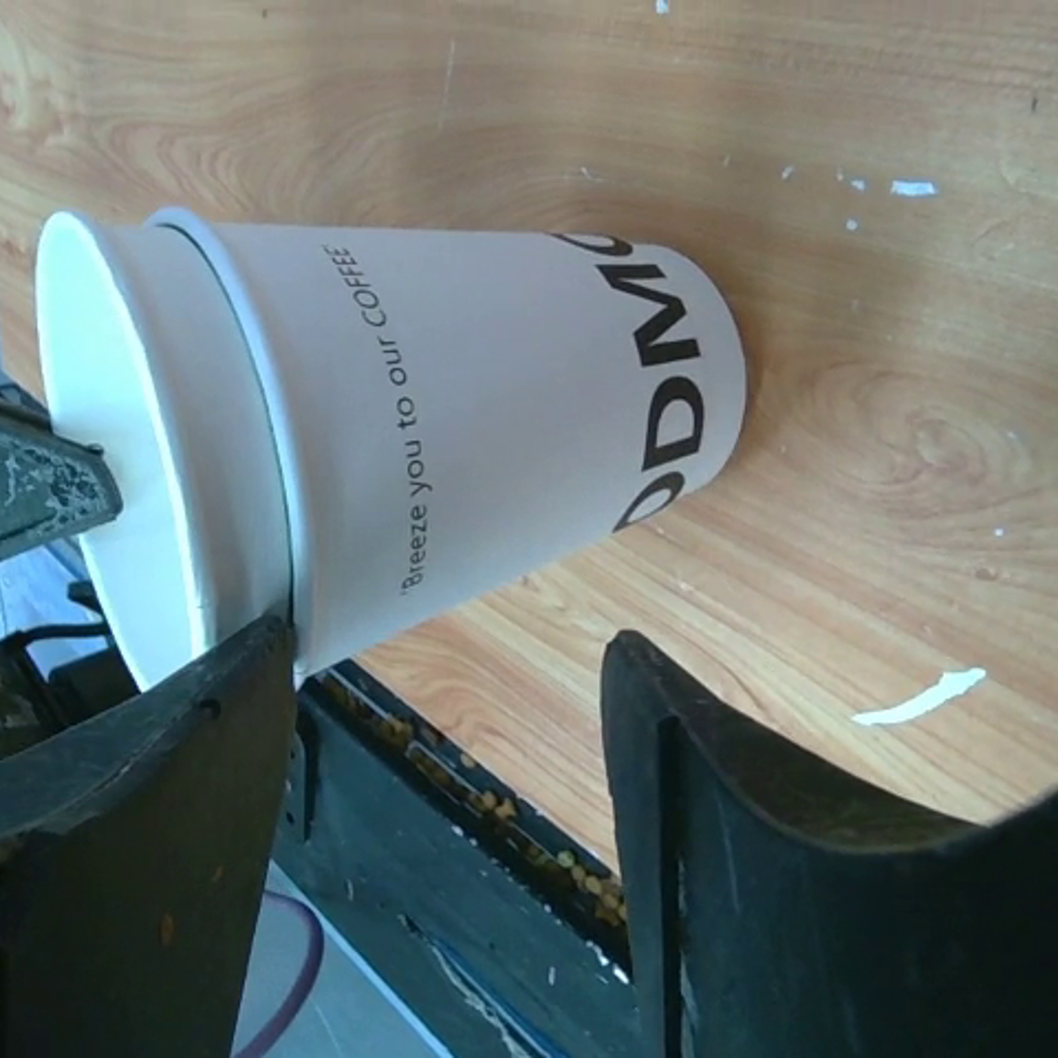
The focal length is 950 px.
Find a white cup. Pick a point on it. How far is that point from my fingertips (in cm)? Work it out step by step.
Where the fingertips would meet: pixel (444, 638), depth ≈ 14.9 cm
White cup: pixel (384, 406), depth ≈ 14.6 cm
Ahead = object depth − fingertip depth = 14.6 − 14.9 = -0.3 cm
Right of the fingertips ≈ -0.9 cm
Down from the fingertips ≈ -3.6 cm
Total distance = √(ahead² + right² + down²) = √((-0.3)² + (-0.9)² + (-3.6)²) = 3.7 cm
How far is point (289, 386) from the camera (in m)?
0.14
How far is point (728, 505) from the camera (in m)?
0.23
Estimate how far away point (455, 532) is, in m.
0.16
